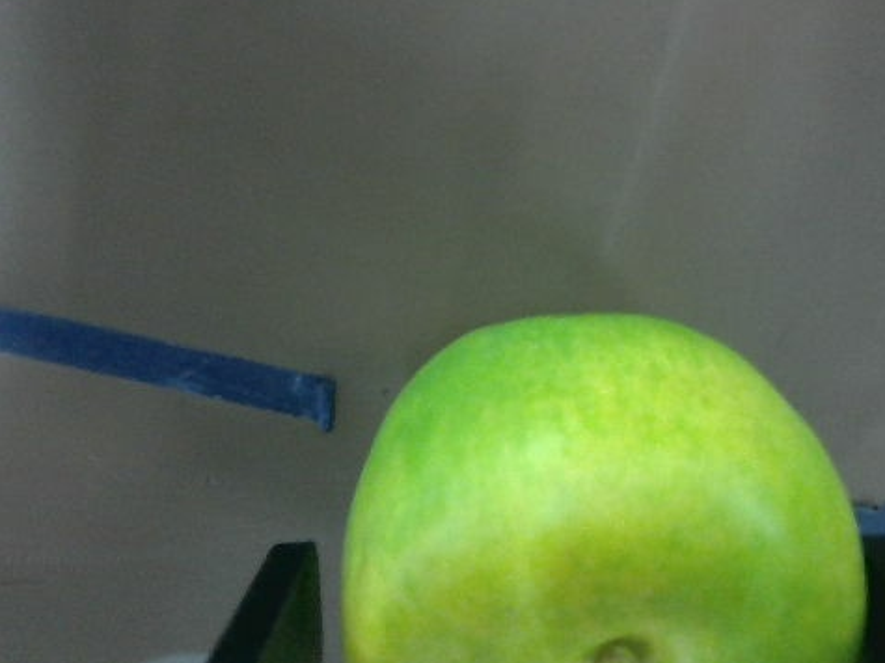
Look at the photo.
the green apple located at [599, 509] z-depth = 12 cm.
